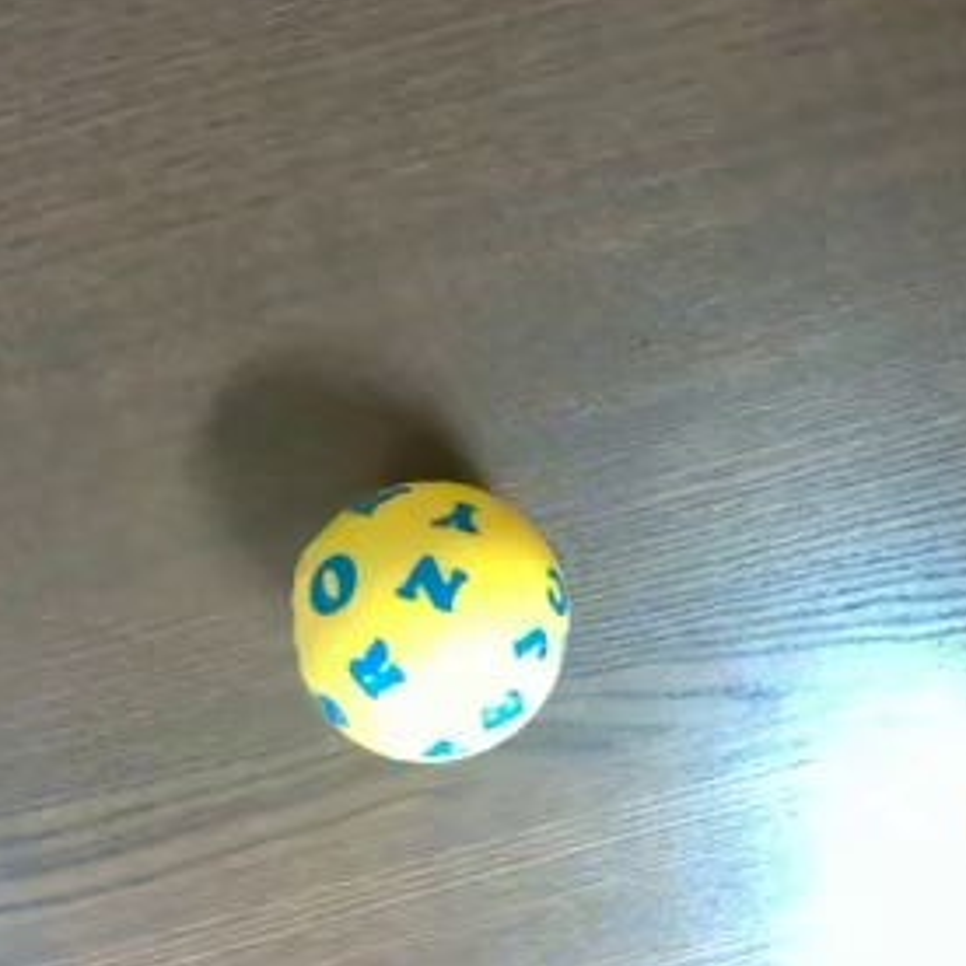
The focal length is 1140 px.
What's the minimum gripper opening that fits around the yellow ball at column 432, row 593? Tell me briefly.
The breadth of the yellow ball at column 432, row 593 is about 6.1 centimeters.

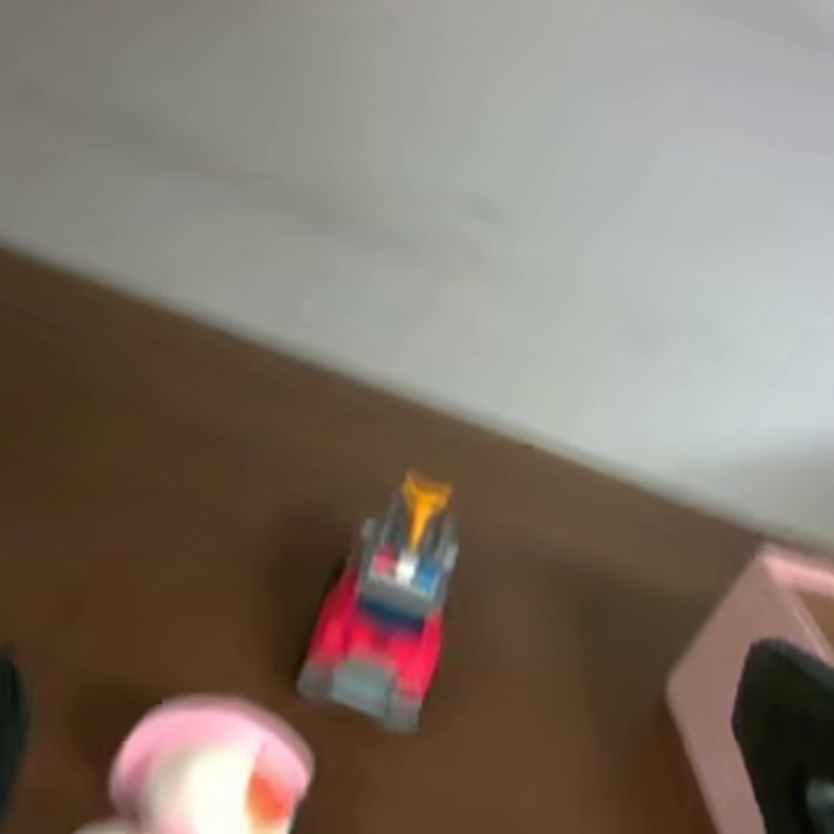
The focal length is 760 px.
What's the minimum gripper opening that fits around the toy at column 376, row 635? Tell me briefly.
The breadth of the toy at column 376, row 635 is about 5.0 centimeters.

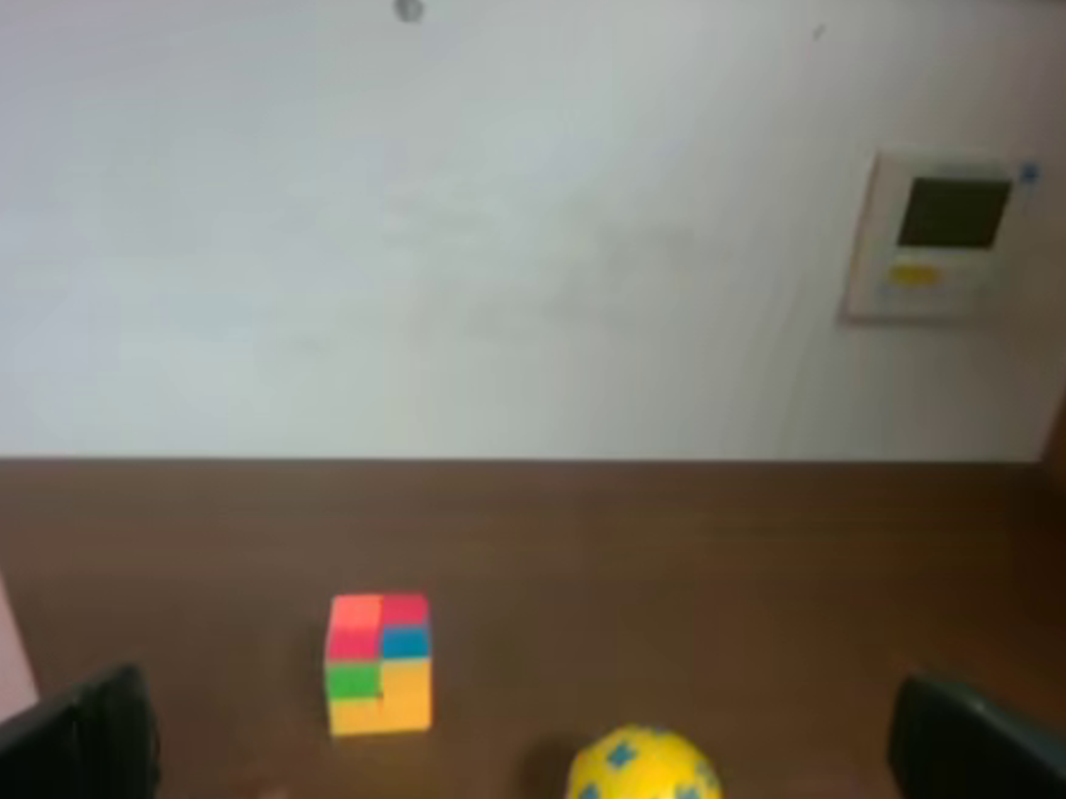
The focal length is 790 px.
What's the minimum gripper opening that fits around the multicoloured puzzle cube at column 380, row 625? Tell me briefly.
The breadth of the multicoloured puzzle cube at column 380, row 625 is about 4.9 centimeters.

